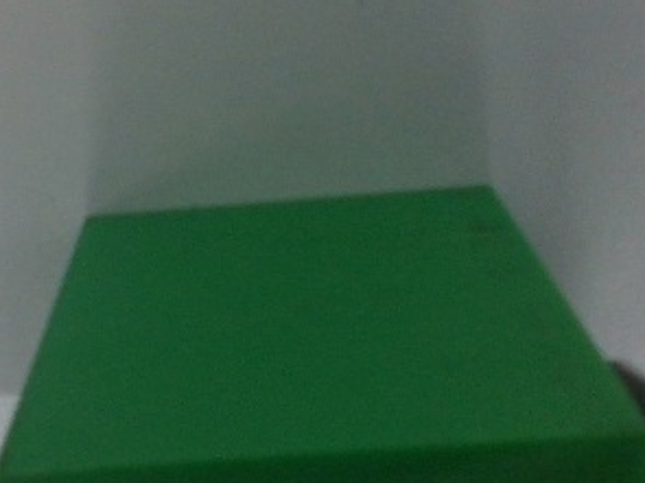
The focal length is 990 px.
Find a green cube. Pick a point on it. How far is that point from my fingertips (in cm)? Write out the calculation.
Where the fingertips would meet: pixel (269, 452), depth: about 11.9 cm
Green cube: pixel (315, 366), depth: about 8.7 cm
Forward = object depth - fingertip depth = 8.7 - 11.9 = -3.2 cm
Right of the fingertips: about 0.3 cm
Down from the fingertips: about -1.5 cm
Distance = sqrt(forward^2 + right^2 + down^2) = sqrt((-3.2)^2 + 0.3^2 + (-1.5)^2) = 3.5 cm
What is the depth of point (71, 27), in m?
0.11
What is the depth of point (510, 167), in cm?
12.0
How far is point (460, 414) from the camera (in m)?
0.08
